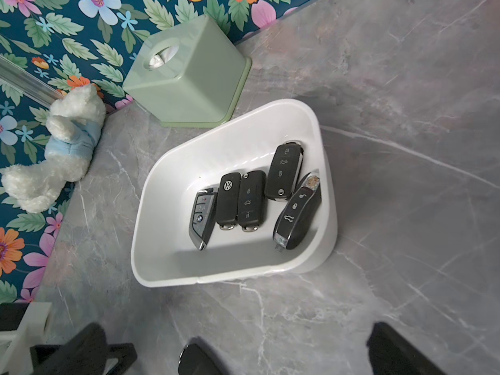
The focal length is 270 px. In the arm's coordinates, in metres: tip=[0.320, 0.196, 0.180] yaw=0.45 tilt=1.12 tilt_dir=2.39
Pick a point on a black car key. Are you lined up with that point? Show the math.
Black car key: at (288, 157)
Where the gripper would land if lowered vertically: (358, 350)
Error right in the picture ≈ -0.029 m
Error up in the picture ≈ 0.172 m
Picture right, in the arm's axes = (cos(yaw), sin(yaw)) = (cos(0.45), sin(0.45)) = (0.900, 0.435)
Picture up, in the arm's axes = (-sin(yaw), cos(yaw)) = (-0.435, 0.900)
Move = error right * picture right + error up * picture up = -0.029 * (0.900, 0.435) + 0.172 * (-0.435, 0.900) = (-0.101, 0.142) m
New position = tip + move = (0.320, 0.196) + (-0.101, 0.142) = (0.219, 0.338) m
Distance to move = sqrt((-0.101)^2 + 0.142^2) = 0.174 m
Lined up (within 0.02 m)? 0.174 >= 0.02, so no
